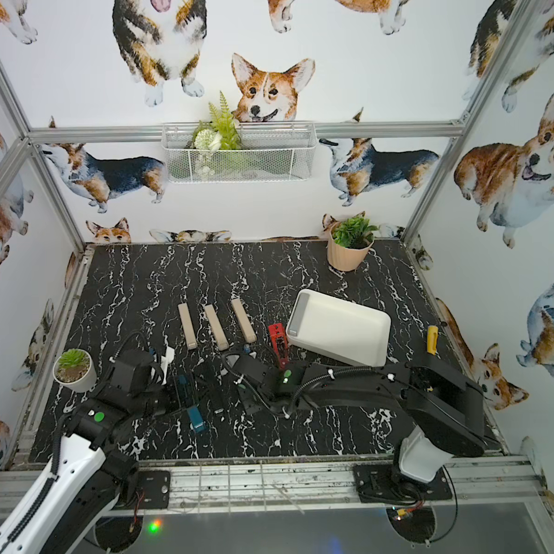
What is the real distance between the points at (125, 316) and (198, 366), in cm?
28.6
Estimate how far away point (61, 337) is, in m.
1.028
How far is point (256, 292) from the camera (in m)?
1.107
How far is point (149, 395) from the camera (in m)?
0.648
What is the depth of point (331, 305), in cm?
103.4
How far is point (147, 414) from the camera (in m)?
0.640
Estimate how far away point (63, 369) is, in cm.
85.8
